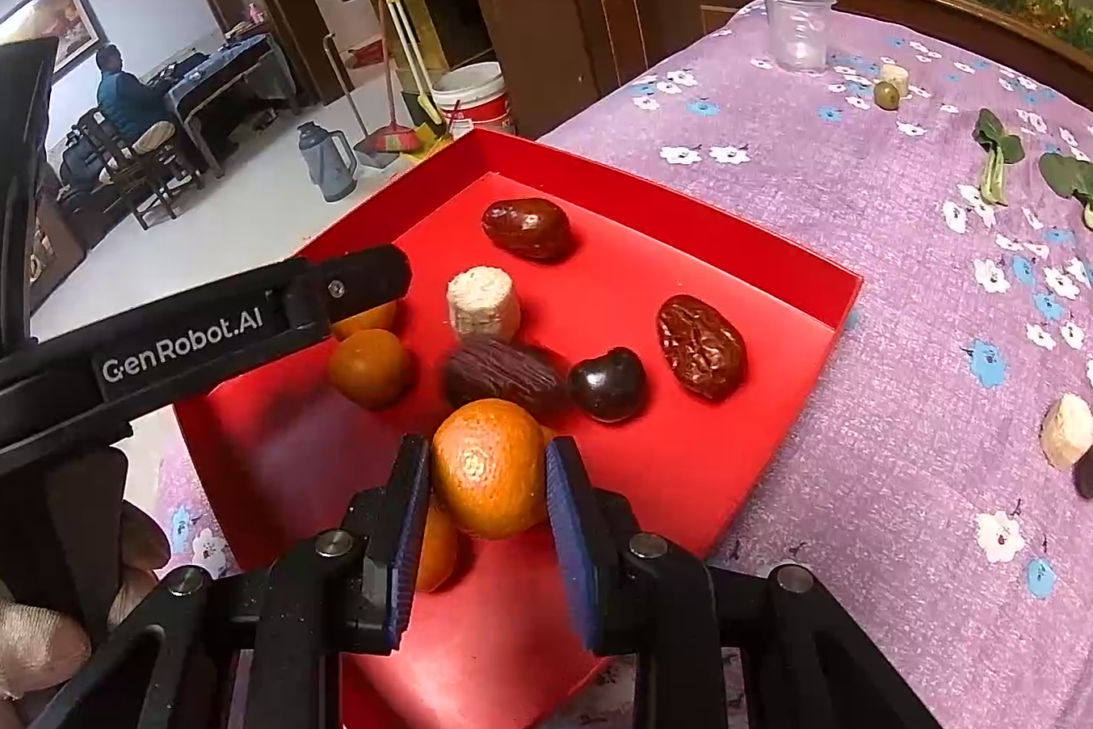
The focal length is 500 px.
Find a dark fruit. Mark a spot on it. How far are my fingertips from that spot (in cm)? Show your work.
Where the fingertips would meet: pixel (485, 457), depth: about 12.9 cm
Dark fruit: pixel (607, 385), depth: about 16.7 cm
Ahead = object depth - fingertip depth = 16.7 - 12.9 = 3.8 cm
Right of the fingertips: about 4.3 cm
Down from the fingertips: about -1.4 cm
Total distance = sqrt(ahead^2 + right^2 + down^2) = sqrt(3.8^2 + 4.3^2 + (-1.4)^2) = 5.9 cm
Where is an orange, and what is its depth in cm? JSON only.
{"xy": [490, 479], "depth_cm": 11.1}
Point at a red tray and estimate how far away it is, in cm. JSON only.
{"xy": [490, 655], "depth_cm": 13.3}
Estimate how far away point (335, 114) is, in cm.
302.2
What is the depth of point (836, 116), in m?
0.28
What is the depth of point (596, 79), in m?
1.38
